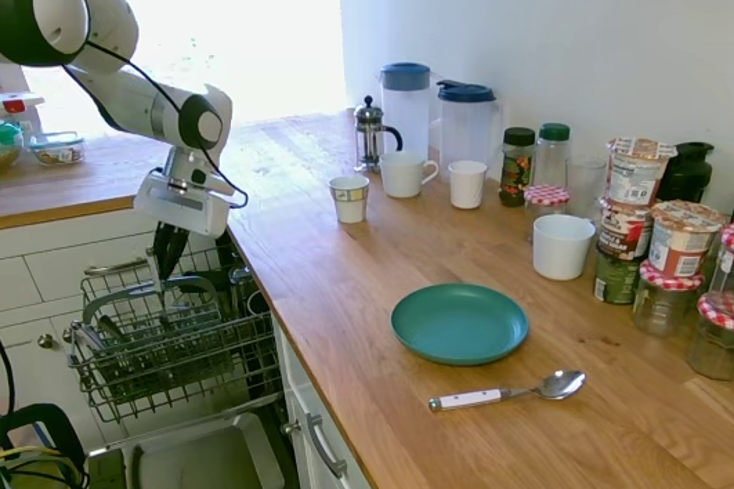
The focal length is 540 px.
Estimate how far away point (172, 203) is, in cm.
95.8
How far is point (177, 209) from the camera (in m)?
0.951
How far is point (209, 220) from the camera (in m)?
0.916
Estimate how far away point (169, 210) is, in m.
0.959
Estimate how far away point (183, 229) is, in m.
0.957
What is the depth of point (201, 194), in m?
0.921
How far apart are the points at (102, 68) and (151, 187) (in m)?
0.353
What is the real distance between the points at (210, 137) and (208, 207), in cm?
11.7
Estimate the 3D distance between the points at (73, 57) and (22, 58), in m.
0.042
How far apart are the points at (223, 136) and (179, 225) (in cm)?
17.9
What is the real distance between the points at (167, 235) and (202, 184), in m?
0.132
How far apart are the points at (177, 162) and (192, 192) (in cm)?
5.8
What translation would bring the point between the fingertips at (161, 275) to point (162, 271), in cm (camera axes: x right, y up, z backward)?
1.0, 0.7, 1.6
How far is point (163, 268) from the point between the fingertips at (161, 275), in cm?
2.4
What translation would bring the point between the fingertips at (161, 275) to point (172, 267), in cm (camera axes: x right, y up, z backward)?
2.2, 1.5, 0.3
